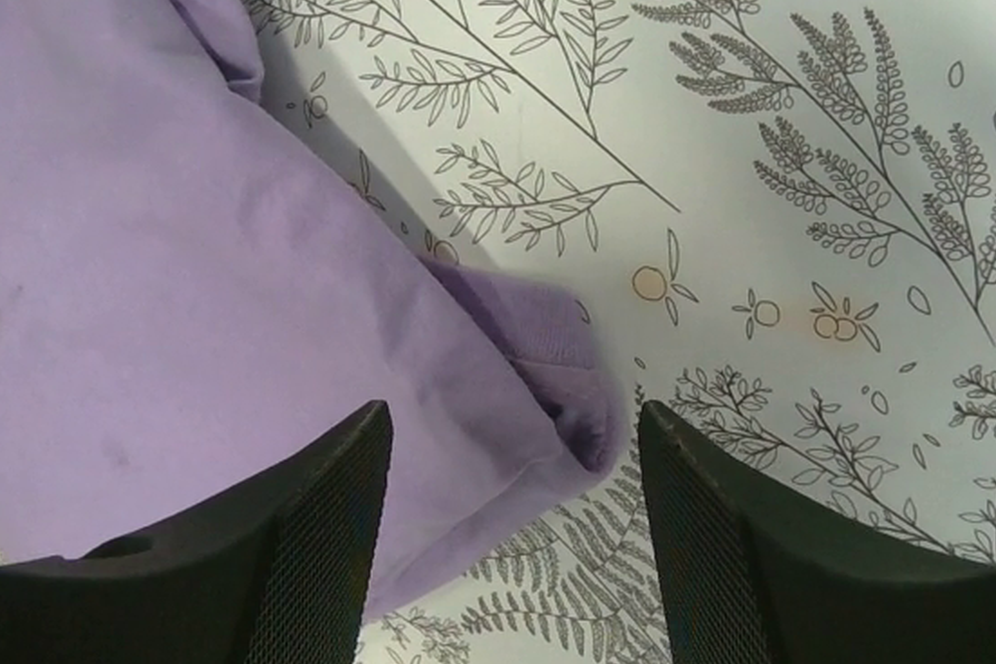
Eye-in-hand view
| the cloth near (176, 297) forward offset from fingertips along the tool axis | 51 millimetres |
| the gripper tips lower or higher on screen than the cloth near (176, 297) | lower |
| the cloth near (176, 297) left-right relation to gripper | left |
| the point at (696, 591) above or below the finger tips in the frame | below |
